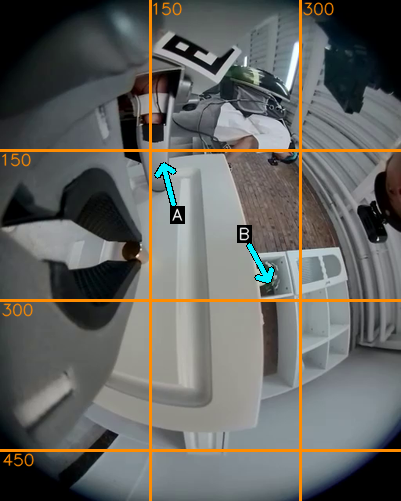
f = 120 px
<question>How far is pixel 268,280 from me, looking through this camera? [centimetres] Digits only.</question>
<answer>70.4</answer>
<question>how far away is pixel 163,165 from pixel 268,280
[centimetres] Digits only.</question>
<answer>82.6</answer>
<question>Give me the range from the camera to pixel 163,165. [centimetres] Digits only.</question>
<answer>10.6</answer>
